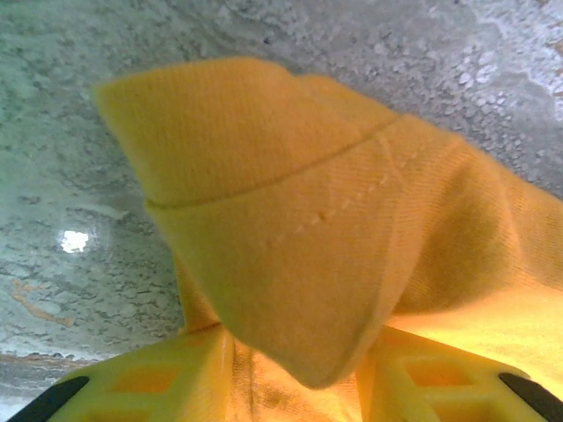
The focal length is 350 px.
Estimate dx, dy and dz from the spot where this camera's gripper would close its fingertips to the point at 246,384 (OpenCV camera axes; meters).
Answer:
(-0.013, 0.015, 0.007)

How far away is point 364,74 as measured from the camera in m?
0.065

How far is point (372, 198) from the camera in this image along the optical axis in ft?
0.217

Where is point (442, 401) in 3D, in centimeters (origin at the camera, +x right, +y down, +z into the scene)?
(2.6, 3.2, 5.7)

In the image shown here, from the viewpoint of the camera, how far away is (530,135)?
0.080 metres

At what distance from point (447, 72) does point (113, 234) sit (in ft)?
0.247

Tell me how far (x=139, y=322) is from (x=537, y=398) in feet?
0.270

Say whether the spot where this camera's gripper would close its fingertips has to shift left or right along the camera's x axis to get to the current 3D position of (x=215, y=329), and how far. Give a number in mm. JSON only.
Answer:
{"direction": "left", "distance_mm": 18}

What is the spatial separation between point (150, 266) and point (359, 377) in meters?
0.058

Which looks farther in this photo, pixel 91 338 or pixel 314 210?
pixel 91 338

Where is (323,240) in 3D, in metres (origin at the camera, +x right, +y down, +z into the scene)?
(0.007, 0.005, 0.065)

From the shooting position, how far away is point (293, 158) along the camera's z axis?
0.197 feet

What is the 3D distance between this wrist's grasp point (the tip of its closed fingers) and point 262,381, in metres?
0.018

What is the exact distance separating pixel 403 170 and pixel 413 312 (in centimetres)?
3.9

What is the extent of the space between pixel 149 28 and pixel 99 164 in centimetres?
2.6

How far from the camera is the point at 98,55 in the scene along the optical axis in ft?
0.180

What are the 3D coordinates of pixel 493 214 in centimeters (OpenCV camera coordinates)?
(4.6, 0.1, 7.5)

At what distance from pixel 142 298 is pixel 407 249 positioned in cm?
6.1

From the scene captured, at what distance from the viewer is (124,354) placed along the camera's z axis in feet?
0.235

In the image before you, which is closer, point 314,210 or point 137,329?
point 314,210

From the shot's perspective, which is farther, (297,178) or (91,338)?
(91,338)

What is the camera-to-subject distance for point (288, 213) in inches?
2.42

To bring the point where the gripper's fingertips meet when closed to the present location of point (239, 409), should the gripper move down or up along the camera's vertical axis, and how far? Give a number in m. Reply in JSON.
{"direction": "down", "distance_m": 0.025}

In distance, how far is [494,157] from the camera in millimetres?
82

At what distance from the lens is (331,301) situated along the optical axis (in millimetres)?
70
